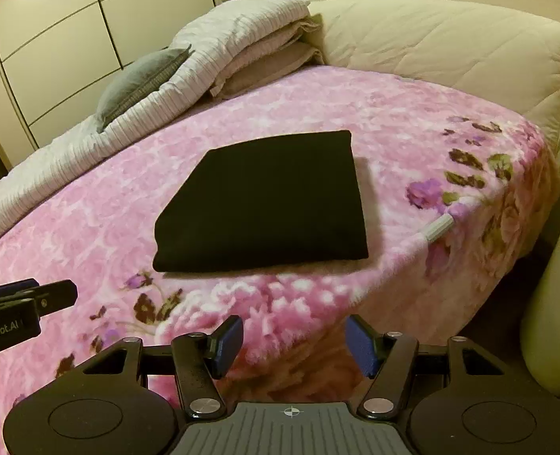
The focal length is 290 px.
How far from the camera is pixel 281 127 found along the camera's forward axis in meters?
0.607

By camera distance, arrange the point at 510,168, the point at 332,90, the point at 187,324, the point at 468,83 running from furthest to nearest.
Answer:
the point at 332,90
the point at 468,83
the point at 510,168
the point at 187,324

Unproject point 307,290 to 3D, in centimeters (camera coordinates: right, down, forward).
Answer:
(2.6, 6.1, 27.6)

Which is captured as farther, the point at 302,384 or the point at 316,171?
the point at 316,171

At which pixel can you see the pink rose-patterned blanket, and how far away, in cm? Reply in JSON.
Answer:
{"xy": [95, 221], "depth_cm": 51.3}

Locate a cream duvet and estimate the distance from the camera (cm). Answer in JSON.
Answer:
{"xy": [239, 35], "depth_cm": 77.3}

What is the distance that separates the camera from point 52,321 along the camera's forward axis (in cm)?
31.5

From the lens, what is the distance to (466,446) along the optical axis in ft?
0.111

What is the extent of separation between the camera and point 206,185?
394 mm

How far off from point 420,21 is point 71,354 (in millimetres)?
991

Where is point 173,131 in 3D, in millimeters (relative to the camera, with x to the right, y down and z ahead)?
(-308, -281, 775)

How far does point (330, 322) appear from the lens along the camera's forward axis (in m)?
0.258

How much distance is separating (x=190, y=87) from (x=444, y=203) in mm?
791

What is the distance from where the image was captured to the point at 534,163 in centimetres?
36.7

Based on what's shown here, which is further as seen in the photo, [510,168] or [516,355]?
[516,355]

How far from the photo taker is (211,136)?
2.186 ft

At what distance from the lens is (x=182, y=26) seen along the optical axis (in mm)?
1663

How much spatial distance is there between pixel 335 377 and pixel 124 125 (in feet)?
2.818

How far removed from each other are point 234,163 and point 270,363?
0.906 ft
